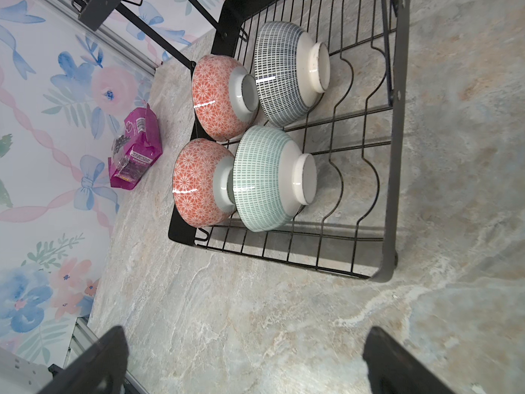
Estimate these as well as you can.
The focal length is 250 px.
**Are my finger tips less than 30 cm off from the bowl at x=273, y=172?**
yep

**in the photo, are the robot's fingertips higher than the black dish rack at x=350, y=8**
Nope.

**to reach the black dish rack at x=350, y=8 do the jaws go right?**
yep

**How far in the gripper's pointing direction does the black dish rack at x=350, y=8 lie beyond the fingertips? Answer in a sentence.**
The remaining forward travel before the fingers are even with the black dish rack at x=350, y=8 is 0.363 m.

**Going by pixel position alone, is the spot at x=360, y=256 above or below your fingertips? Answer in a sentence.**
The spot at x=360, y=256 appears above the fingertips in the photo.

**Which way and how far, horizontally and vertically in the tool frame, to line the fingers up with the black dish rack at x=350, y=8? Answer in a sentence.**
To center the black dish rack at x=350, y=8 on the tool axis, the gripper moves 0.139 m to the right and 0.151 m up.

